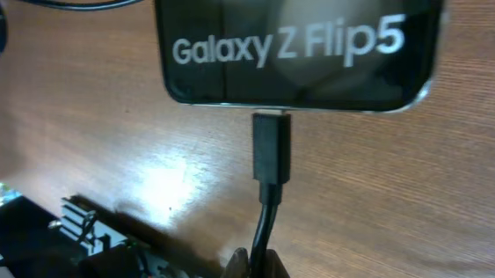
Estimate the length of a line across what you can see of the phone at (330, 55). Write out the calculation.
Real size ≈ 6.9 cm
Endpoints: (161, 55), (435, 55)
Size in pixels = 435 - 161 = 274 px
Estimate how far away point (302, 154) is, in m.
0.278
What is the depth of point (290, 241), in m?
0.293
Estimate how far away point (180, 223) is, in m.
0.370
